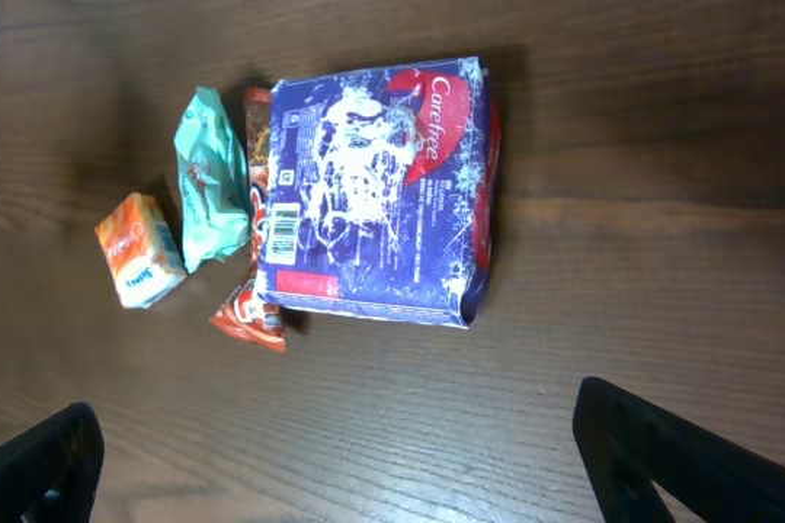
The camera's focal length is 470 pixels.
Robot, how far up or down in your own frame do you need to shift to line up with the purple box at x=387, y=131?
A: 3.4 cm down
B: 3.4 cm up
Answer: B
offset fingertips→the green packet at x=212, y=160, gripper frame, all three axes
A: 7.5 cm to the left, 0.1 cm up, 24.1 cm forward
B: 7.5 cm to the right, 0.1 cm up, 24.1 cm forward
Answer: A
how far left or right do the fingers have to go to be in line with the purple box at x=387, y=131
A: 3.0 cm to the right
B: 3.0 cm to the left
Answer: A
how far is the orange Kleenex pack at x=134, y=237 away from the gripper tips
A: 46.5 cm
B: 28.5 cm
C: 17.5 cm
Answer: B
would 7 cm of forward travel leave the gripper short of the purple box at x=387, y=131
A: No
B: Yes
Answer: B
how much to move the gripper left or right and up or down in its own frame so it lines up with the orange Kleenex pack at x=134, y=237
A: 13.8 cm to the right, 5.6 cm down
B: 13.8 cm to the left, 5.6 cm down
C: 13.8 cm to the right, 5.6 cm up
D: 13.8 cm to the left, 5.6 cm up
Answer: B
